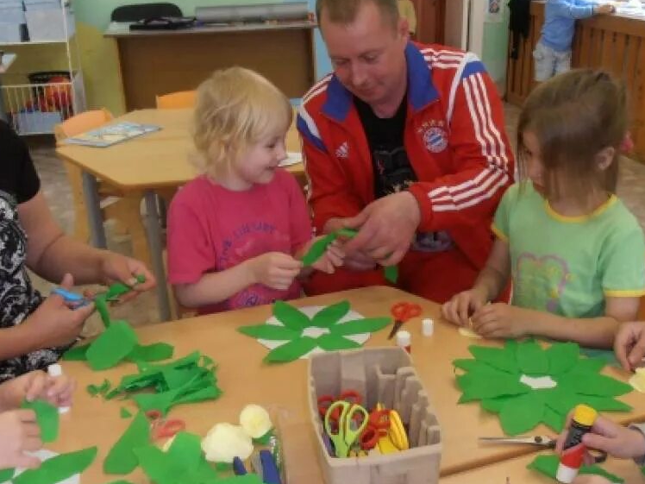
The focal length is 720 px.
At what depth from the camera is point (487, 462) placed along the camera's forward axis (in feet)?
3.17

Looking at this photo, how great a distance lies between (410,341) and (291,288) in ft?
1.45

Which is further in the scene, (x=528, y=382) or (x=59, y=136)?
(x=59, y=136)

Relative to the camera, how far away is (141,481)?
3.16ft

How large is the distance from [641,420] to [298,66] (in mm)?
4147

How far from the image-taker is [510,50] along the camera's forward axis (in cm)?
603

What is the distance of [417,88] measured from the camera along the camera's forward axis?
1.71 m

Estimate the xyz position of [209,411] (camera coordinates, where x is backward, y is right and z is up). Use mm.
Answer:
(-1094, -169, -255)

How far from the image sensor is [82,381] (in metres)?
1.19

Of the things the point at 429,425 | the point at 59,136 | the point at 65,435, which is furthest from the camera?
the point at 59,136

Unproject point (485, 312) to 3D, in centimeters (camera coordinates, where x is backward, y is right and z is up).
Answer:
(-127, 29, -13)

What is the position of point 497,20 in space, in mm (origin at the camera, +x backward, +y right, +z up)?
(-6058, 1500, 1892)

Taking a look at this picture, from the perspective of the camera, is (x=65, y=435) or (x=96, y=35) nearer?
(x=65, y=435)

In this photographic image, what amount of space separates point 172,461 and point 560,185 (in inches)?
34.7

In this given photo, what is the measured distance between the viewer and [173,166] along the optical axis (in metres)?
2.37

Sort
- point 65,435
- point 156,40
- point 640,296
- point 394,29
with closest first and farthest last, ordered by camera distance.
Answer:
point 65,435 < point 640,296 < point 394,29 < point 156,40

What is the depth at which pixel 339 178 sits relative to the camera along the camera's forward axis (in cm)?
188

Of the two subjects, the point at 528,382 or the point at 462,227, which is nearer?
the point at 528,382

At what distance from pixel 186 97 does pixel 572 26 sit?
309cm

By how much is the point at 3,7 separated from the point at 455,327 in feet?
13.1

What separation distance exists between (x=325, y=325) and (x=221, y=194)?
0.42m

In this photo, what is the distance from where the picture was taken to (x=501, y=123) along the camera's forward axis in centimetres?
176

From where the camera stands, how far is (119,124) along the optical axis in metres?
2.91
